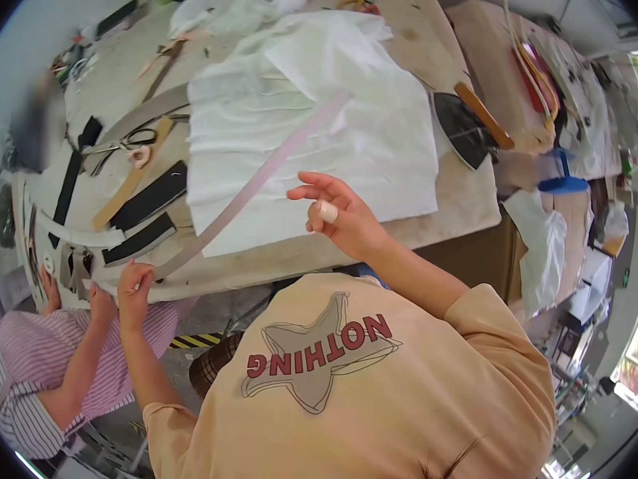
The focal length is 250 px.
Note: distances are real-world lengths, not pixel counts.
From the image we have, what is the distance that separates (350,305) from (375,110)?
380mm

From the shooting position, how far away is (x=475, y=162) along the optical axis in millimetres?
489

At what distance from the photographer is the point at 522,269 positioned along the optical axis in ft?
2.149

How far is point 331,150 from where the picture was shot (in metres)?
0.462

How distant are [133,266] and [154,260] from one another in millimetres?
155

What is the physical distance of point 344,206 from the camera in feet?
1.059

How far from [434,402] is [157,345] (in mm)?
949

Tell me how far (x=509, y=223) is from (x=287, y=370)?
2.578 feet

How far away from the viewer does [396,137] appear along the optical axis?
1.511 ft

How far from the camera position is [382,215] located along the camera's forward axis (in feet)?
1.661

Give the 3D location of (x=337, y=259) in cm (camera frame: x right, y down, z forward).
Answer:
(4.0, 4.3, 53.4)

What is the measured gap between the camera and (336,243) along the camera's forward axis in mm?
357

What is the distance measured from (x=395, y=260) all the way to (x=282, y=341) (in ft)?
0.562

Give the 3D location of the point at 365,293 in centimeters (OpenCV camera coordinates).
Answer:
(5.5, 6.6, 29.0)

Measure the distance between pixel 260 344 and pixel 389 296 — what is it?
166 millimetres

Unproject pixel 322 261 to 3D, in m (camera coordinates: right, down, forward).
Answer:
(0.007, 0.048, 0.533)

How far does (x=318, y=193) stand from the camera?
322mm

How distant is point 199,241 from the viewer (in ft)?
1.199
